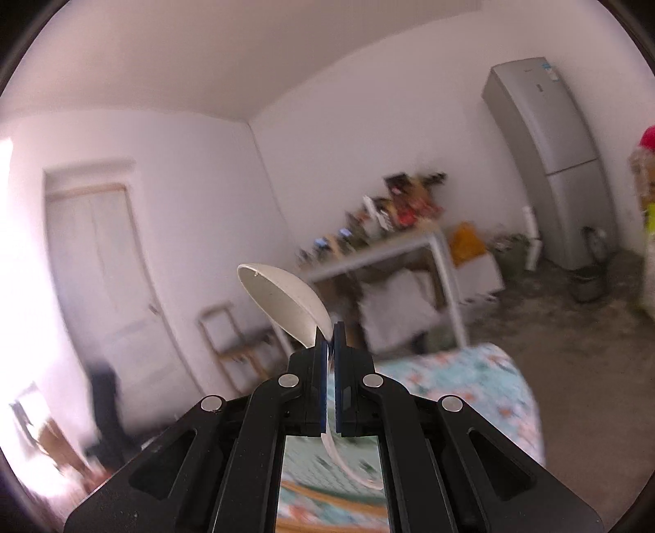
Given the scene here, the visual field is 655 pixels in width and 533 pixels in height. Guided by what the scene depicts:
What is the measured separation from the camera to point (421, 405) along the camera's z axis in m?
0.068

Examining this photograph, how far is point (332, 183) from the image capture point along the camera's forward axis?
250.8 centimetres

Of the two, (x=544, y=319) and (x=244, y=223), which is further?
(x=244, y=223)

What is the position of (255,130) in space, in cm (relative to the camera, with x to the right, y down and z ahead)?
(-102.7, -183.5, 281.7)

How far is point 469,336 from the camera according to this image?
4.420ft

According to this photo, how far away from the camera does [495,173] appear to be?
5.919 feet

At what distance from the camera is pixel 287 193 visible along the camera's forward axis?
279.2cm

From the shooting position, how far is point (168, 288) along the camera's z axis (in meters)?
1.616

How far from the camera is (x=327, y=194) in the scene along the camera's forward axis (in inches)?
100.69

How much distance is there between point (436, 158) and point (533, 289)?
1402 mm

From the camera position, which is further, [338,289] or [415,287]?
[338,289]

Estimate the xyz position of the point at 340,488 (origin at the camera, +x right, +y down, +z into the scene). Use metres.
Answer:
(0.008, 0.293, 0.249)

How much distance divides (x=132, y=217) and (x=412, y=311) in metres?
2.286

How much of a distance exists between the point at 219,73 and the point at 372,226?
7.313 feet

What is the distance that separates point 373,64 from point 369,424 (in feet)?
9.797

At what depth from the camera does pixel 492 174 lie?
5.955ft

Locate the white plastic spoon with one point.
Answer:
[286, 306]

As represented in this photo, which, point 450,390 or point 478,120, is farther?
point 478,120
